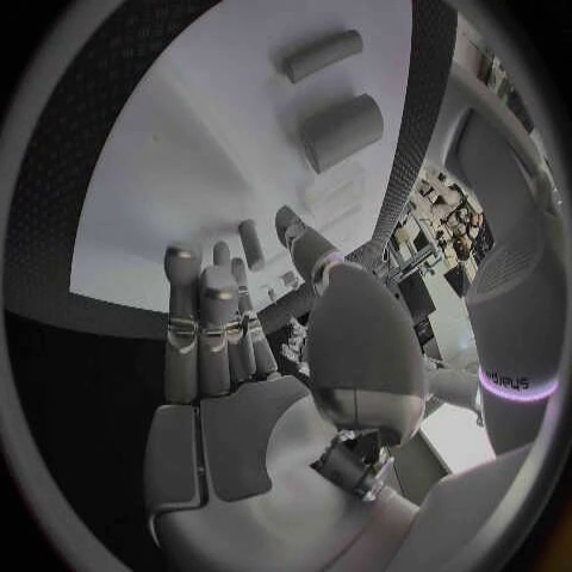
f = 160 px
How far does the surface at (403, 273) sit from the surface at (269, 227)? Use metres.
about 1.339 m
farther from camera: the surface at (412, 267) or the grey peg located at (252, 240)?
the surface at (412, 267)
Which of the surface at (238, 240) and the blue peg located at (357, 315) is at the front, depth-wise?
no blue peg in this image
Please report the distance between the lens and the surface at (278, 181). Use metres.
about 0.136 m
